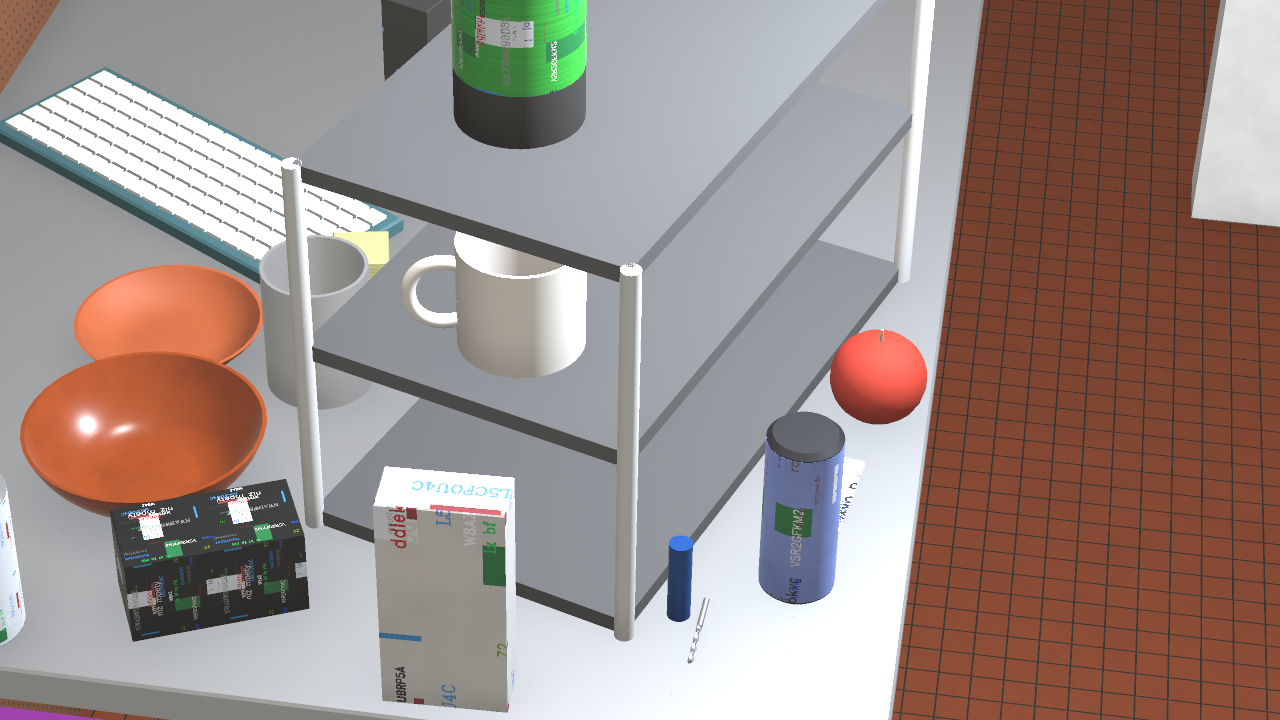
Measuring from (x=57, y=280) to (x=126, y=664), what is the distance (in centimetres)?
45.6

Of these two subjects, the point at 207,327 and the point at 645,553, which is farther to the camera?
the point at 207,327

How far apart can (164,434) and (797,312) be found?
1.629 ft

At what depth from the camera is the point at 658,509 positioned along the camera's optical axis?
205.1 centimetres

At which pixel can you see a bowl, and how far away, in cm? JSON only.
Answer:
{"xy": [170, 314], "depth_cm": 224.2}

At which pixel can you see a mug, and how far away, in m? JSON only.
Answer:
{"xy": [507, 308], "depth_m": 1.897}

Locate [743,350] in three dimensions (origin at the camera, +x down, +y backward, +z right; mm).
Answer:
(-7, -2203, 79)

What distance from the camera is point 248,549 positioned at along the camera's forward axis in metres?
1.931

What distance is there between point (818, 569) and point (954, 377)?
1.466 meters

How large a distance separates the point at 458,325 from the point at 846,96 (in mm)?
437

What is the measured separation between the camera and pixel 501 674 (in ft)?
6.168

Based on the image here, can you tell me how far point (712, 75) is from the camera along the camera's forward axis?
6.449 feet

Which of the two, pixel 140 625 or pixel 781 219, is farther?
pixel 781 219

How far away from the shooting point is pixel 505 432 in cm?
211.8

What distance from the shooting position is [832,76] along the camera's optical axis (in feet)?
8.365

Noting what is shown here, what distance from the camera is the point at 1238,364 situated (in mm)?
3440

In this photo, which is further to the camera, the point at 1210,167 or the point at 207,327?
the point at 1210,167

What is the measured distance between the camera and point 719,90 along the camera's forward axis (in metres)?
1.950

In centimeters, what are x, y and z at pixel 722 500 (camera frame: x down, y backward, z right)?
(10.1, -206.8, 5.9)
